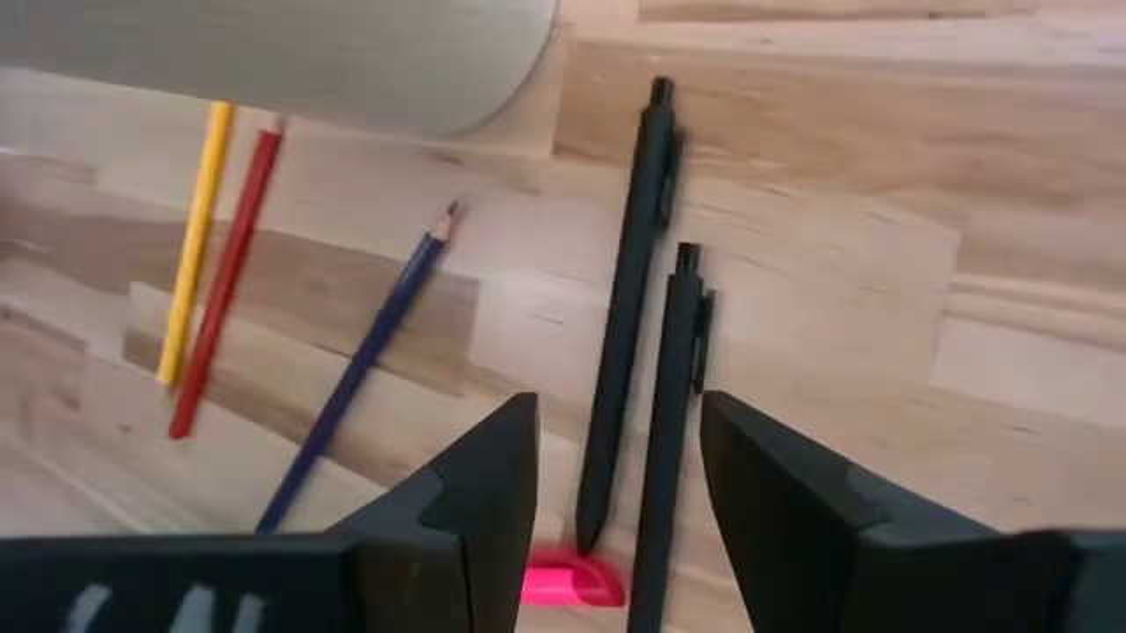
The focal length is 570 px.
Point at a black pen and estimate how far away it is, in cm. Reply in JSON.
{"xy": [658, 148], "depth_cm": 16.6}
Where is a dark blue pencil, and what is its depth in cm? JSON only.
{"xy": [419, 264], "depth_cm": 21.0}
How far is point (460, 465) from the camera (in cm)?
7.3
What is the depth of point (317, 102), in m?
0.152
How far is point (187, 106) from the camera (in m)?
0.283
